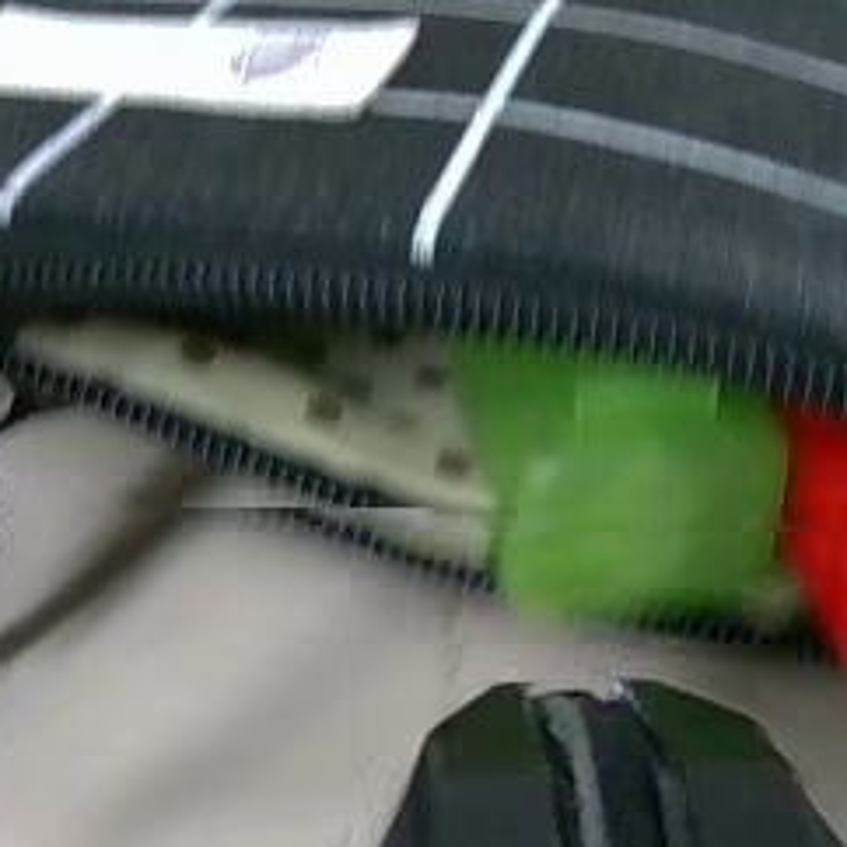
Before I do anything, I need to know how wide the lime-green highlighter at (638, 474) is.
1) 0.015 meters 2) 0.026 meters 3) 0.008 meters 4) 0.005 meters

2

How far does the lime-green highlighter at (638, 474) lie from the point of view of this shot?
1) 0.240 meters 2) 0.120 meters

2

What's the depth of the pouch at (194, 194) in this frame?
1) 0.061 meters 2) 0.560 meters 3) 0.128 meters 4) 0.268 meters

3

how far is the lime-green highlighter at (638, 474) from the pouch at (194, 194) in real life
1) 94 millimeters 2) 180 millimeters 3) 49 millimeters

3

